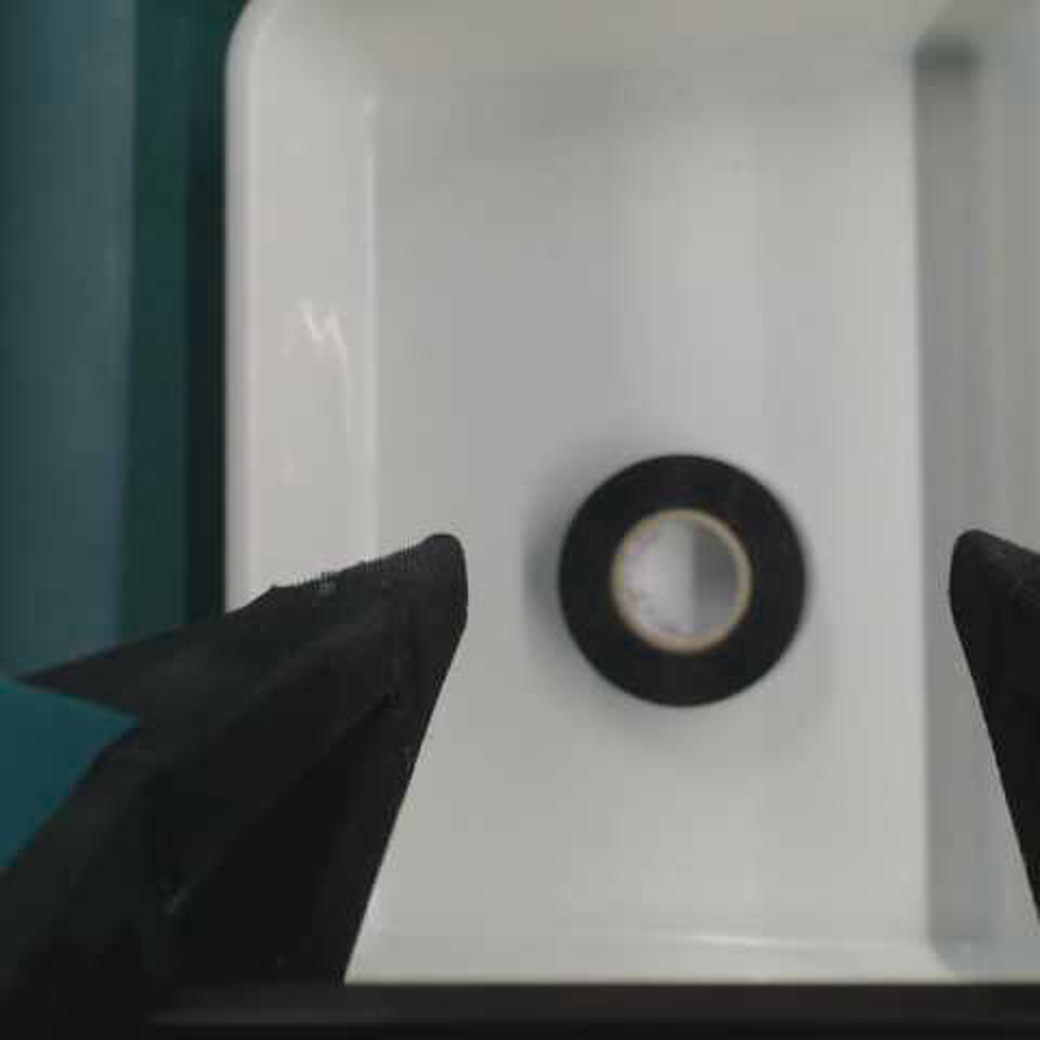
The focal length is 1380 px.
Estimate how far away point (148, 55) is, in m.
0.403
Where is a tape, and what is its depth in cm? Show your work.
Pixel: (683, 577)
Opposite edges: (682, 456), (682, 705)
Size in pixels = 705 - 456 = 249 px
Actual size ≈ 6.5 cm
Depth = focal length × actual size / size in pixels = 1380 × 6.5 / 249 = 36.0 cm
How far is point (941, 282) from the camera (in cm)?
36.6
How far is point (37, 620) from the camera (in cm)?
40.0
